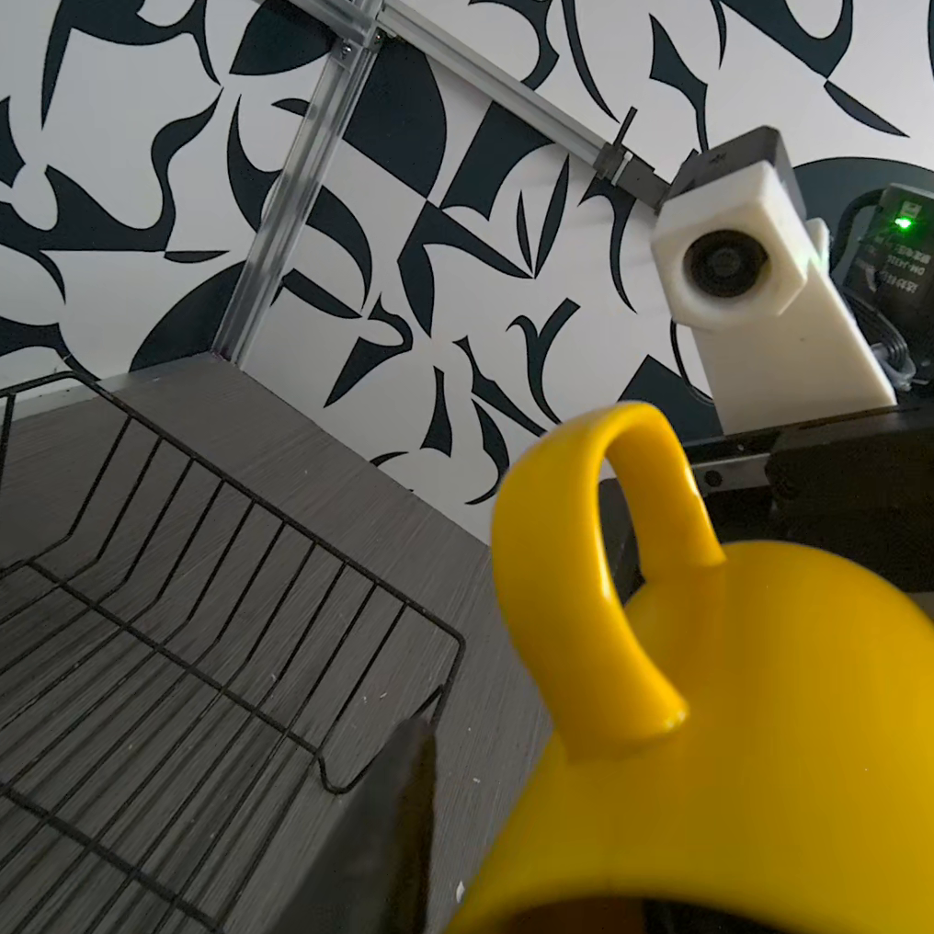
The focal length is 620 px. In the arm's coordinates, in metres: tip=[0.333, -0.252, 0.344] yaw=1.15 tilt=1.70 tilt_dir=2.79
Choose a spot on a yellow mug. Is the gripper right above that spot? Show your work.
Yellow mug: pixel (780, 772)
Where the gripper would land: below the picture
Offset right in the picture ≈ 0.011 m
Offset up in the picture ≈ -0.026 m (measured in the arm's xy plane; from this camera angle, the point appears above the landing spot)
Picture right, in the arm's axes = (cos(yaw), sin(yaw)) = (cos(1.15), sin(1.15)) = (0.408, 0.913)
Picture up, in the arm's axes = (-sin(yaw), cos(yaw)) = (-0.913, 0.408)
Move = offset right * picture right + offset up * picture up = 0.011 * (0.408, 0.913) + (-0.026) * (-0.913, 0.408) = (0.028, -0.001) m
Goal = tip + move = (0.333, -0.252) + (0.028, -0.001) = (0.361, -0.253) m
Distance to move = sqrt(0.028^2 + (-0.001)^2) = 0.028 m
Lined up (within 0.02 m)? 0.028 >= 0.02, so no
